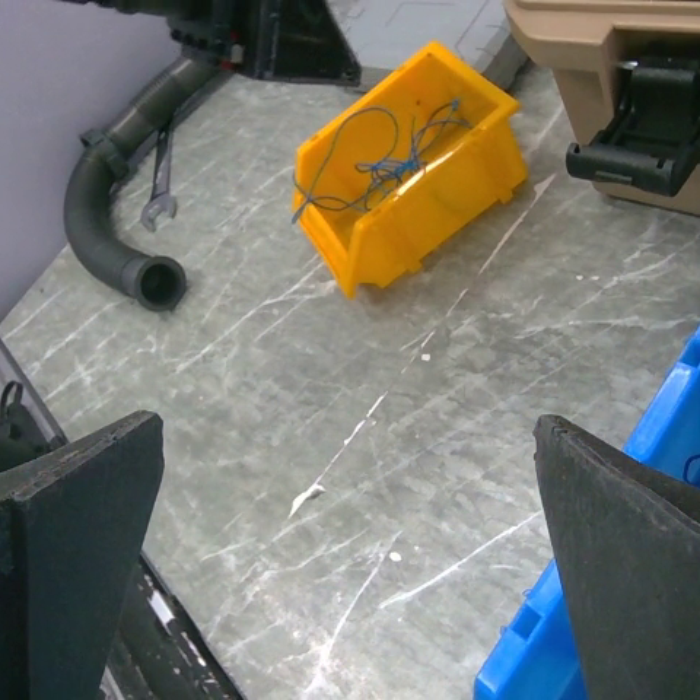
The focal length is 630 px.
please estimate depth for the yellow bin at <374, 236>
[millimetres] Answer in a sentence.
From the lens, the yellow bin at <374, 236> is about 459 millimetres away.
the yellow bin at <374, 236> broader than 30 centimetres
no
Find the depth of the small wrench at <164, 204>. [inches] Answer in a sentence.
Seen from the camera, the small wrench at <164, 204> lies at a depth of 27.8 inches.
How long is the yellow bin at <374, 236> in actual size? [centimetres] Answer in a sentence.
The longest visible dimension of the yellow bin at <374, 236> is 19.0 centimetres.
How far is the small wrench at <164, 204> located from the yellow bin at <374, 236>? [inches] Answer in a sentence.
The actual distance between the small wrench at <164, 204> and the yellow bin at <374, 236> is close to 13.8 inches.
